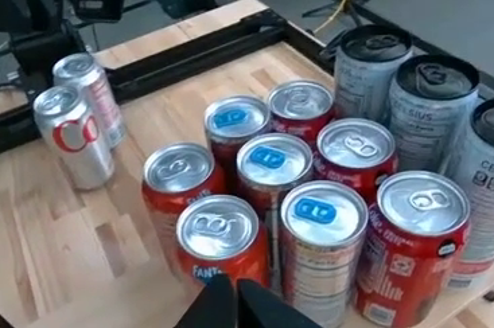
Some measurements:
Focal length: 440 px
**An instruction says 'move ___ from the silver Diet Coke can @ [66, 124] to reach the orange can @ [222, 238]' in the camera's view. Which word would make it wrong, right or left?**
left

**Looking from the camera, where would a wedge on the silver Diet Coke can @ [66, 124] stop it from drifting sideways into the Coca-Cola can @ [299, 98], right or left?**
right

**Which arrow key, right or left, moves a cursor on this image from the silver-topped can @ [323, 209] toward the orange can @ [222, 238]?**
left

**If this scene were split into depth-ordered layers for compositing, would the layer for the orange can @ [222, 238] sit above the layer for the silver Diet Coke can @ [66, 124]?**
yes

